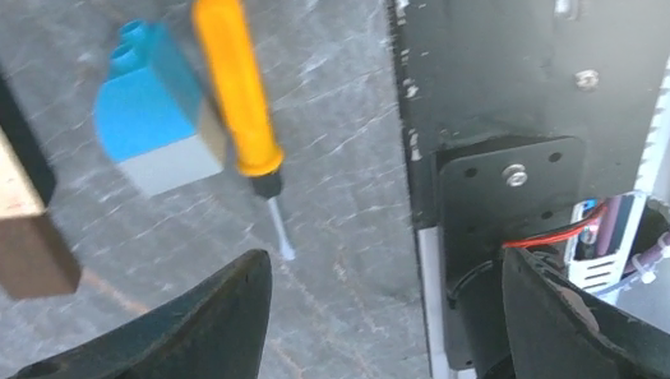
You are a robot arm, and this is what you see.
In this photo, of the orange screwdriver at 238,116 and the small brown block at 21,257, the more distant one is the small brown block.
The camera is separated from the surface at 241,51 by 195 millimeters.
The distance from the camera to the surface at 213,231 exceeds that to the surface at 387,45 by 63 millimeters.
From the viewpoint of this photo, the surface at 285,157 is 247 millimeters away.
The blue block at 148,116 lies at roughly 189 millimeters from the camera.
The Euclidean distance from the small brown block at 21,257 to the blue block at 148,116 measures 114 millimeters.
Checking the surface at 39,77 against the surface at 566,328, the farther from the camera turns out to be the surface at 39,77.
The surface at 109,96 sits 184 millimeters from the camera.
